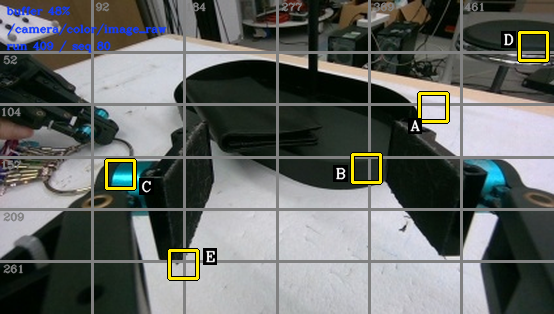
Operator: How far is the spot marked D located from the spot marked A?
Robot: 71.1 centimeters
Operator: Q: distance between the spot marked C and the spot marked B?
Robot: 18.4 centimeters
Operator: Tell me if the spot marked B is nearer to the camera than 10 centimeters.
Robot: no
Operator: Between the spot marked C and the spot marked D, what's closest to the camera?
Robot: the spot marked C
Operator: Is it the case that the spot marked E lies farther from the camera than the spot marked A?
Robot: no
